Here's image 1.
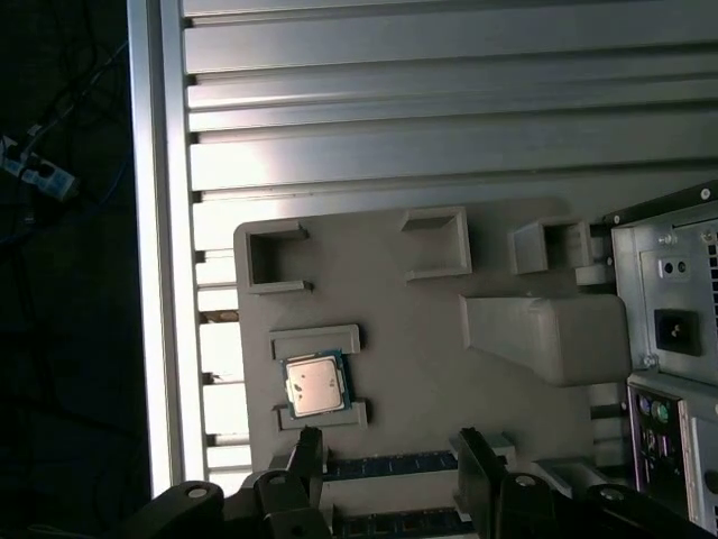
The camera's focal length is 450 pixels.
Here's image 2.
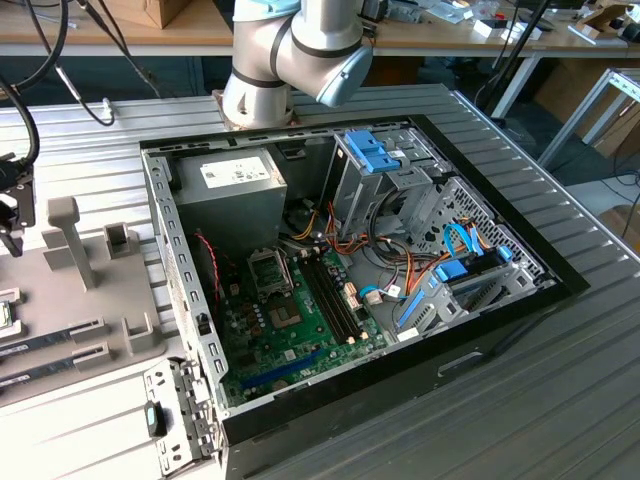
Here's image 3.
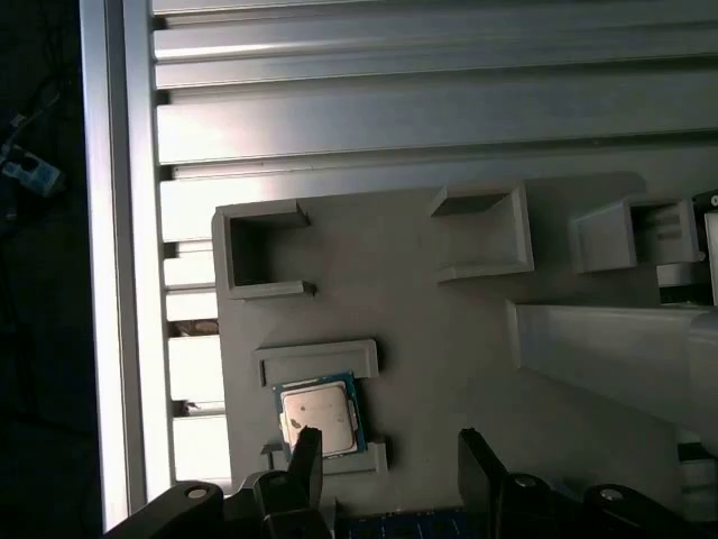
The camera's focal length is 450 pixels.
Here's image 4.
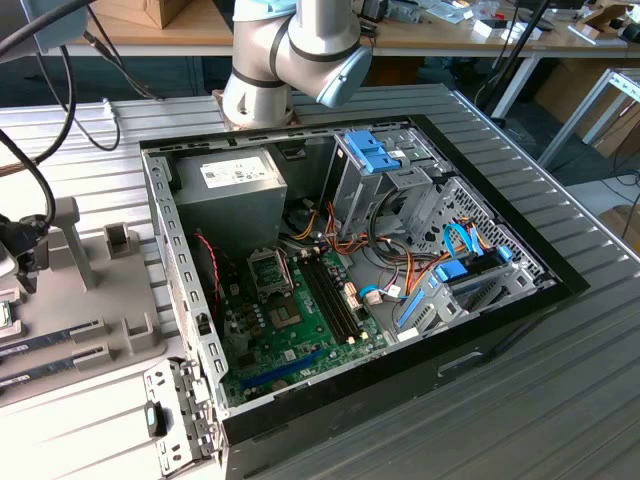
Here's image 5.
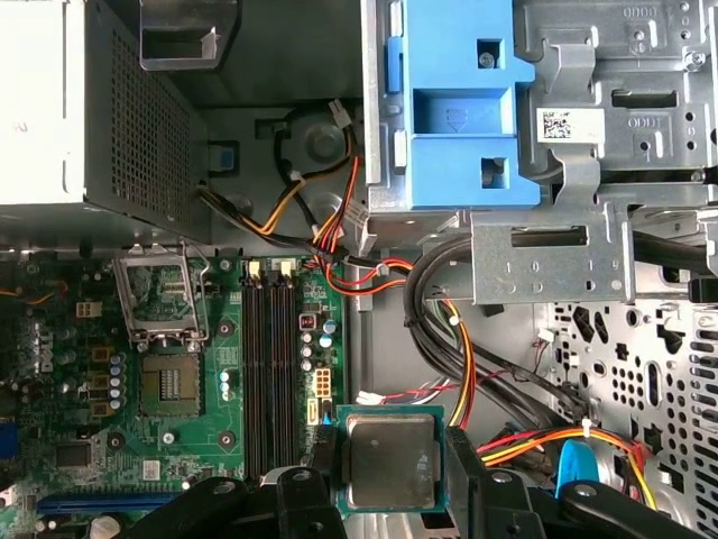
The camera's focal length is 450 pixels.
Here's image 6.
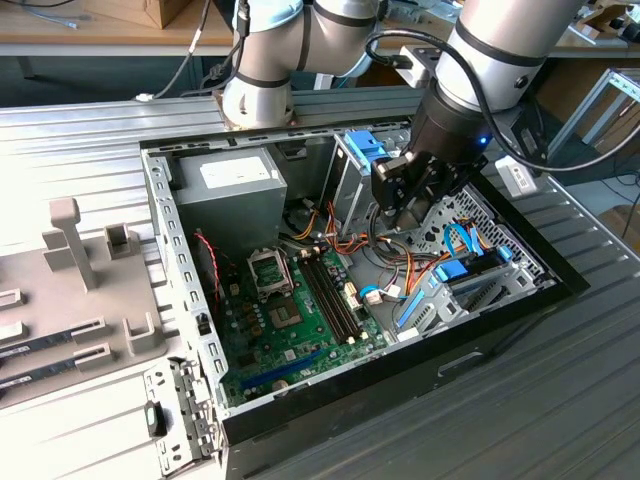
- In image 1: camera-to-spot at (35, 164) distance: 110 cm
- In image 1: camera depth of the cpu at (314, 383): 27 cm
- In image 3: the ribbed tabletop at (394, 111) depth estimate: 23 cm
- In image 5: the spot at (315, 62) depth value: 24 cm
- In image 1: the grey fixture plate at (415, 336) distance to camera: 28 cm
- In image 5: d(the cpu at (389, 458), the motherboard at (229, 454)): 18 cm
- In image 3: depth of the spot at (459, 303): 22 cm
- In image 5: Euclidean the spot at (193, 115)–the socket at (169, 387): 18 cm
